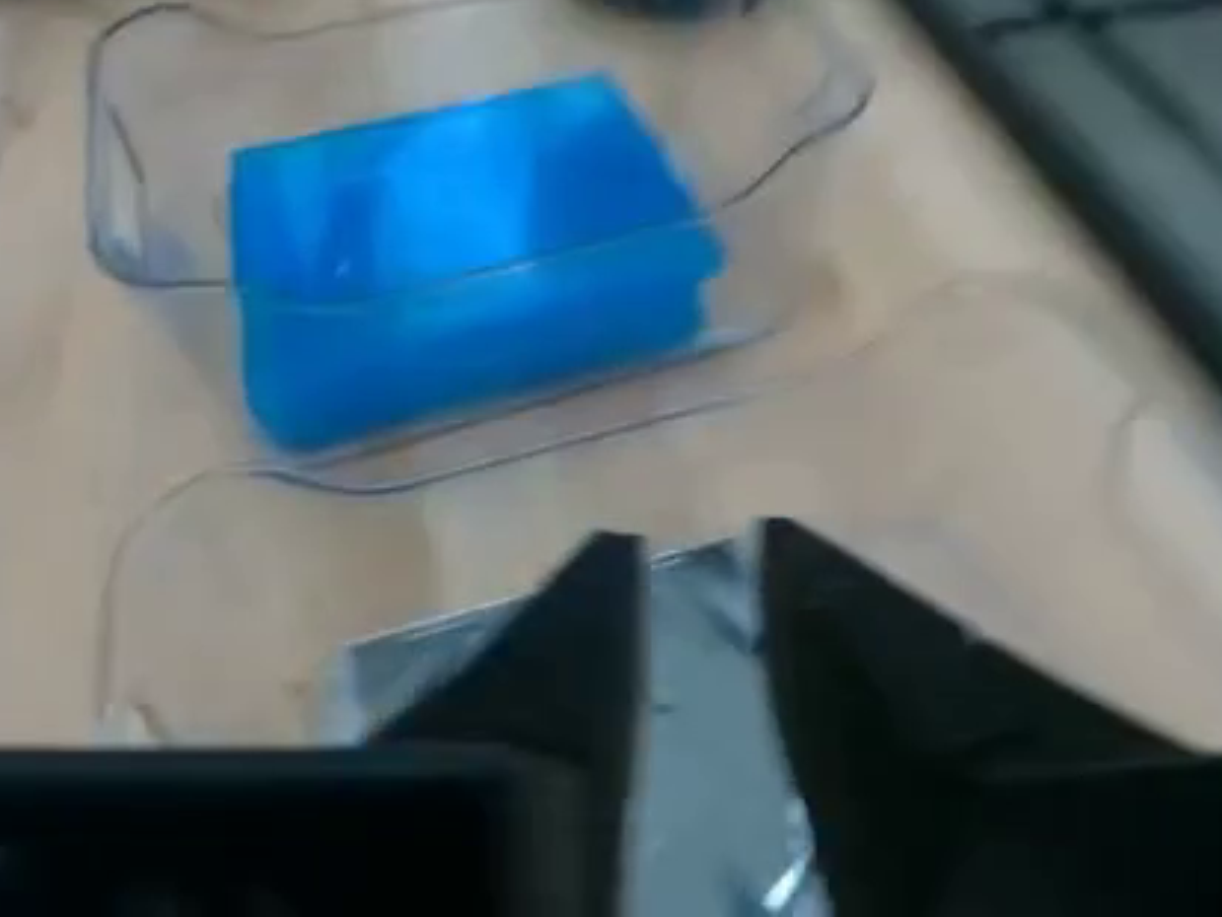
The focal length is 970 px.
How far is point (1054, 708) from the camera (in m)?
0.063
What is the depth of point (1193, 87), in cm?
199.1
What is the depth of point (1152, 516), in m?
0.341
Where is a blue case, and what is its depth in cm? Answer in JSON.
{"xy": [474, 249], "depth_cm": 36.7}
